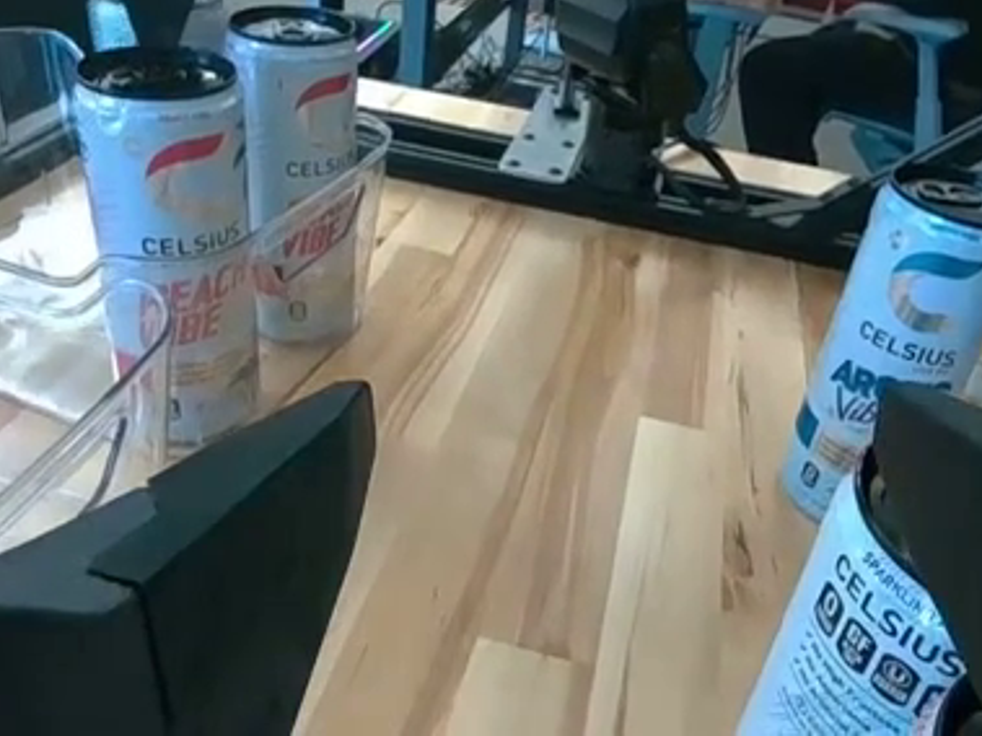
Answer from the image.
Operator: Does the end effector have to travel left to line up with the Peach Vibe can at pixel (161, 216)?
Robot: Yes.
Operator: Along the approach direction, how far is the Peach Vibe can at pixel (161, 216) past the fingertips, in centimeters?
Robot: 18.9 centimeters forward.
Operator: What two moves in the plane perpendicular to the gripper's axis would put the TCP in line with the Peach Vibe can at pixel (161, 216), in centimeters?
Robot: 15.2 centimeters left / 2.5 centimeters down.
